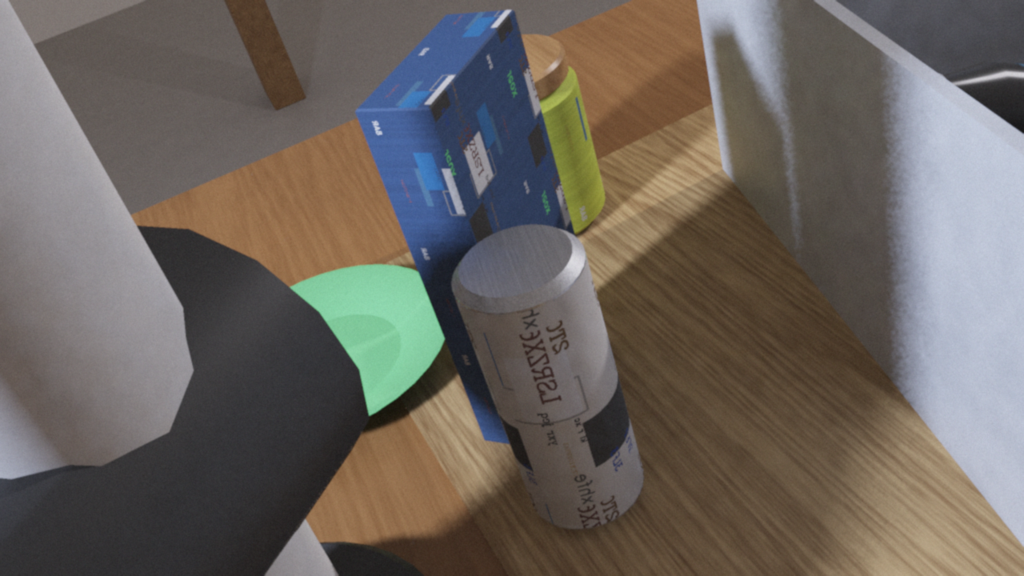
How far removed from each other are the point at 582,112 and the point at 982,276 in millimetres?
294

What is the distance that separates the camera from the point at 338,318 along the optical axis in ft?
2.012

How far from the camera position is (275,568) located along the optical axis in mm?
316

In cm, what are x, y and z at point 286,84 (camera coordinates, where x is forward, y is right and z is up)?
(311.3, -69.7, 62.8)

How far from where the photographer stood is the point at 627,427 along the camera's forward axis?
1.410 feet

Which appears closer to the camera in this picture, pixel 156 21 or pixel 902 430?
pixel 902 430

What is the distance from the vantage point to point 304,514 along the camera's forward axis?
31.6 centimetres

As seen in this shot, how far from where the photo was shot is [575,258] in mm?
378

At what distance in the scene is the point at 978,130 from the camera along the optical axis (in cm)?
31.7

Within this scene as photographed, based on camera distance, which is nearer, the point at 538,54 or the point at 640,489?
the point at 640,489

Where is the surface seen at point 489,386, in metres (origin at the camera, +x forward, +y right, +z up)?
(0.409, -0.009, -0.040)

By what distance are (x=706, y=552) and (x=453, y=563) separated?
113mm

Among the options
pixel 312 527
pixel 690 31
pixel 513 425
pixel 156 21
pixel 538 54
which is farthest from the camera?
pixel 156 21

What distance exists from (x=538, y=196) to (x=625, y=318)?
116 mm

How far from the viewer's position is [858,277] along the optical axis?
465mm

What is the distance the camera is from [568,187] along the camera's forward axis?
0.599 meters

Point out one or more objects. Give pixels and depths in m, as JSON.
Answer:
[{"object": "can", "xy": [551, 373], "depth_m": 0.385}]

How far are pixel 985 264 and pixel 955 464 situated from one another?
118 millimetres
